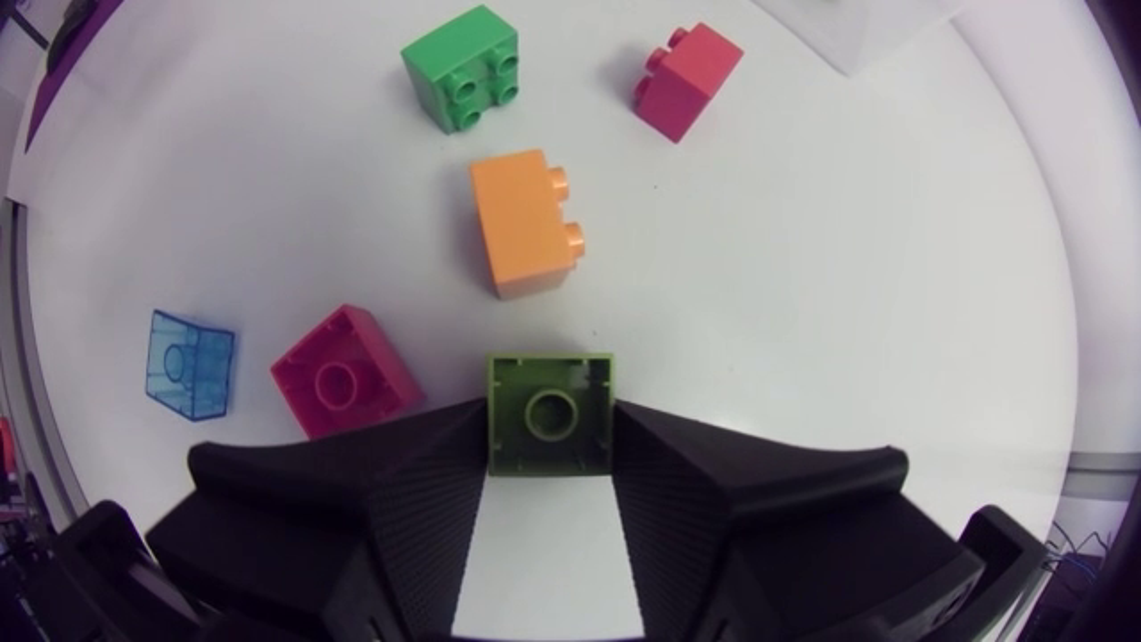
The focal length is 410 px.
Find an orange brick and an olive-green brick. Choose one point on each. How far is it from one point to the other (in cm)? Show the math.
Orange brick: pixel (526, 218), depth ≈ 9.5 cm
Olive-green brick: pixel (551, 414), depth ≈ 9.4 cm
Difference across the image ≈ 4.7 cm
Depth difference = 9.5 - 9.4 = 0.1 cm
Straight-line distance = √(difference across the image² + depth difference²) = √(4.7² + 0.1²) = 4.7 cm
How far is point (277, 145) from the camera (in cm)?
12.4
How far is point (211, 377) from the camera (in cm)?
9.9
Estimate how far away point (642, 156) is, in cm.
13.4
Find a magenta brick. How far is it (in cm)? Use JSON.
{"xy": [344, 371], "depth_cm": 10.1}
